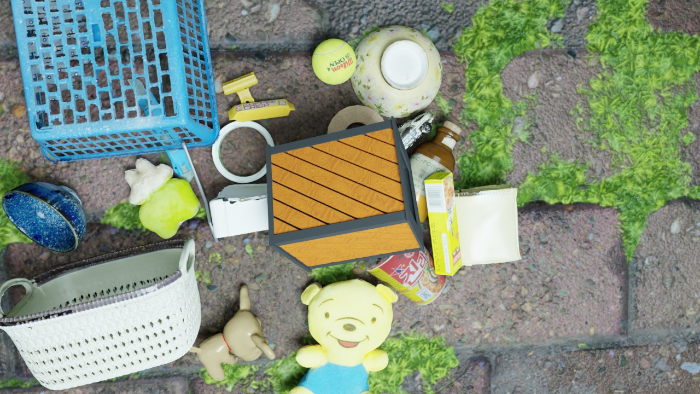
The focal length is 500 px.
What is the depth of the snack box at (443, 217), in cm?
73.1
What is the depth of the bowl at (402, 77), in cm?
75.4
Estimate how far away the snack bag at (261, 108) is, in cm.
75.1
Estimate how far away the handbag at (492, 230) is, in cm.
78.3
